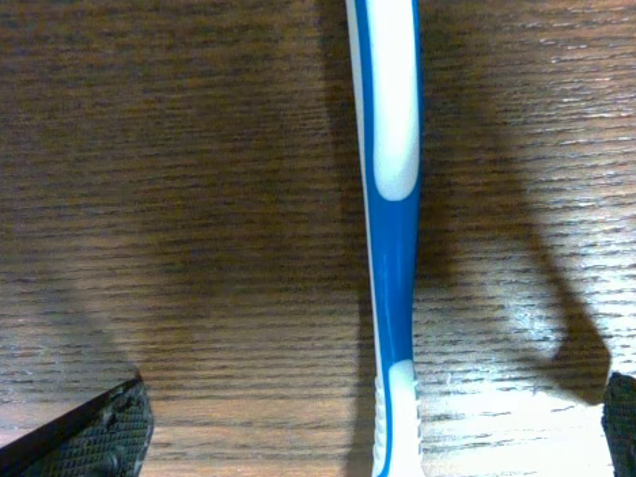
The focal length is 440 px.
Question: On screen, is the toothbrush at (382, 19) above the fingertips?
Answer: Yes.

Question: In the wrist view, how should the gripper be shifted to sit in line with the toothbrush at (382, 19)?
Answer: I'd say 0.1 in right and 2.9 in up.

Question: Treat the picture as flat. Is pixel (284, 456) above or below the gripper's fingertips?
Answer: Pixel (284, 456) appears below the gripper's fingertips in the picture.

